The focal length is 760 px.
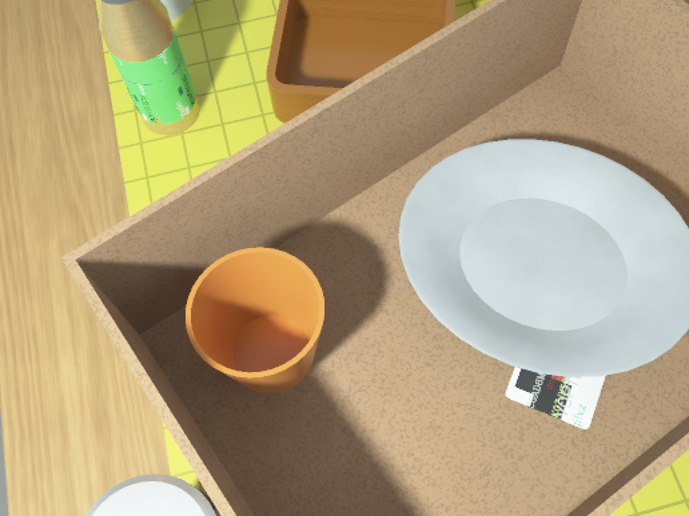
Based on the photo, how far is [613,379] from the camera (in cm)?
47.8

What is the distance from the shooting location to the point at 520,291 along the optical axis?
0.466 meters

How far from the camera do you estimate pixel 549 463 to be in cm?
45.8

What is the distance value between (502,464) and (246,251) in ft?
0.658

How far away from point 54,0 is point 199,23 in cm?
12.7

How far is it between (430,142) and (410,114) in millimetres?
55

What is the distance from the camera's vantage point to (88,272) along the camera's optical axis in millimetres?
414

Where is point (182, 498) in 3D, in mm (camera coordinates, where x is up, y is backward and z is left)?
(-108, -342, 73)

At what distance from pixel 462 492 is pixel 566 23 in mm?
327

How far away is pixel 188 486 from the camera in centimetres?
34.7

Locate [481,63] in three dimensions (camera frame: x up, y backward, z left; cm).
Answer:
(12.8, -50.4, -9.0)

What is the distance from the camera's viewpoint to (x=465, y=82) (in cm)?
51.1

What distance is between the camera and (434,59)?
464mm

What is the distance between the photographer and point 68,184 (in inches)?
22.09

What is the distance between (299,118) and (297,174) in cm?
4.7

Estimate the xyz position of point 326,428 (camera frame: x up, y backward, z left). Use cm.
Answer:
(-10.6, -47.2, 1.1)

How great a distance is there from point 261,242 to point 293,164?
7.2 cm

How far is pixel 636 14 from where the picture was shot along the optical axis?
488 millimetres
